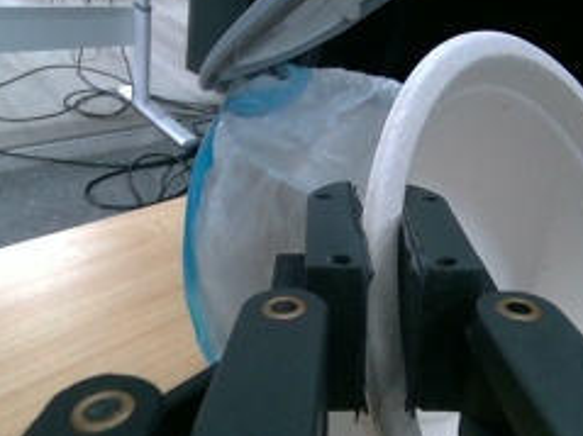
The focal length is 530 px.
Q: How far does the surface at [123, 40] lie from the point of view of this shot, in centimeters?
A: 207
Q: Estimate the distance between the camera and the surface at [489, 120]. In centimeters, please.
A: 18
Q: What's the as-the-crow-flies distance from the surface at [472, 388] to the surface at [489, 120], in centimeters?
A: 13
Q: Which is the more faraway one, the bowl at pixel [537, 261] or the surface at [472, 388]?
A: bowl at pixel [537, 261]
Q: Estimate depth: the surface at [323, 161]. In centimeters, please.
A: 33
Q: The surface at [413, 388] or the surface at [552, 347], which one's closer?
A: surface at [552, 347]
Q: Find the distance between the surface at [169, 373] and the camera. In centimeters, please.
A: 44
